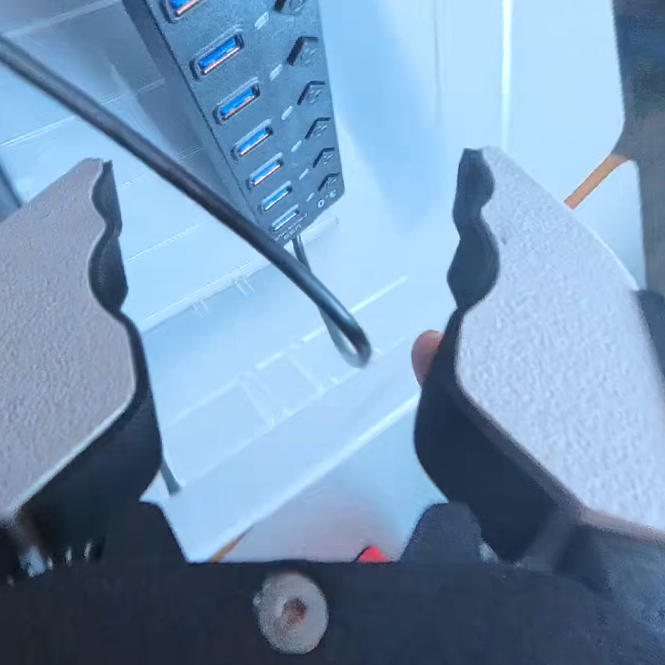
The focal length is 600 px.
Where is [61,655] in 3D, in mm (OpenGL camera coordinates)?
(-22, -24, -53)

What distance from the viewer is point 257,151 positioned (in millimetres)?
190

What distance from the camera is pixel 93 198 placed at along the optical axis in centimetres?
10.3

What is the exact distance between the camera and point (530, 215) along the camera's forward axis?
105 millimetres

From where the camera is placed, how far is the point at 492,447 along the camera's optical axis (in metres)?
0.07

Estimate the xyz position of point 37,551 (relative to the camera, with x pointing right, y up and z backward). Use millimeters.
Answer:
(-32, -22, -68)

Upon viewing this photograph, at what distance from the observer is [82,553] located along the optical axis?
76 mm

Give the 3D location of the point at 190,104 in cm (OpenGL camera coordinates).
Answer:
(-4.0, 6.5, -15.3)

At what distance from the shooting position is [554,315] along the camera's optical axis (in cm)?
8.8

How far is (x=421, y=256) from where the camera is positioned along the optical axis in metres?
0.37

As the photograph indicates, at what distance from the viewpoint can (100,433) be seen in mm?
71

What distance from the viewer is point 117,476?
2.93 inches
